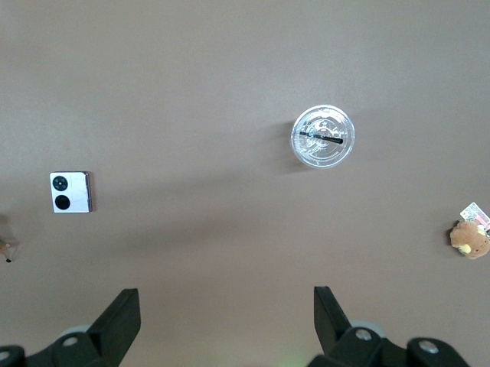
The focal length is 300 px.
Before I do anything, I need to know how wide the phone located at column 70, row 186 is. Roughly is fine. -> about 8 centimeters
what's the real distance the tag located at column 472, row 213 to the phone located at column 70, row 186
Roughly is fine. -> about 83 centimeters
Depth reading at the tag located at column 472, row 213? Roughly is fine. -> about 61 centimeters
